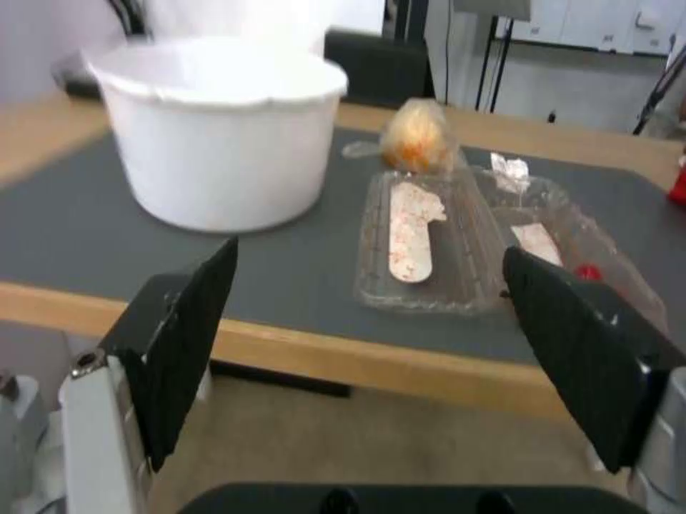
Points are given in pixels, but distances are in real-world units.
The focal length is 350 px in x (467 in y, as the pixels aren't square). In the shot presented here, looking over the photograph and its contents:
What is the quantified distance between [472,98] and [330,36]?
2749 millimetres

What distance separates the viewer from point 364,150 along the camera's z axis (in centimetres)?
46.7

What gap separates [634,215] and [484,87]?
2683 mm

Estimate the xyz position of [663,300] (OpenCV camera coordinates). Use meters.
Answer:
(0.276, 0.028, 0.292)

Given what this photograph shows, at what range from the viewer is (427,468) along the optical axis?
1.057m

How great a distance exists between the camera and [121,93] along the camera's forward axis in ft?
0.779

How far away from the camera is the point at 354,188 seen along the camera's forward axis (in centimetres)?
38.8

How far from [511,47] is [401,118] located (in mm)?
2970

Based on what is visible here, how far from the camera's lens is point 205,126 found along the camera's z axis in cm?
24.0

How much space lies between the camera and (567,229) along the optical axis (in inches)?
12.67

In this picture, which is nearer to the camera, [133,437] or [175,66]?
[133,437]

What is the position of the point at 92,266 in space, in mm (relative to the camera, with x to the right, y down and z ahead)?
(-176, 5, 243)

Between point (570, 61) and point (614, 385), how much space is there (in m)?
3.551

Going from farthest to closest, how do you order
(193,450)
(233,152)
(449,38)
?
(449,38) → (193,450) → (233,152)

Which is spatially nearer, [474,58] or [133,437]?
[133,437]

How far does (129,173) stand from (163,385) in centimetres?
25.8

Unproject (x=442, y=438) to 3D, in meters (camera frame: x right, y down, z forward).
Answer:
(0.335, 0.449, 1.133)

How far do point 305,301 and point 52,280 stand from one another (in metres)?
0.169

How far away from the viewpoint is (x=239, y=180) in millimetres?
267

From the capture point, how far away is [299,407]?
1.178m

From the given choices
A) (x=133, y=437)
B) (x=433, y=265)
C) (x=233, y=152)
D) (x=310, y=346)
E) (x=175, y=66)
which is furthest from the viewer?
(x=175, y=66)

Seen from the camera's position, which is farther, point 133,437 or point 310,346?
point 310,346

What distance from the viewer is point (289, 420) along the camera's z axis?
114.0cm
